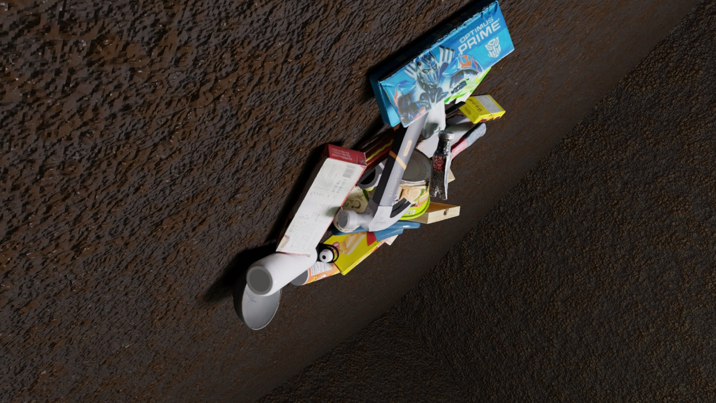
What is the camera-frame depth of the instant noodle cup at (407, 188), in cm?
105.1
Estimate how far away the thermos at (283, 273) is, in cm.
104.9
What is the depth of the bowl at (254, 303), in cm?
105.5
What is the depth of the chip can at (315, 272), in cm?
130.8
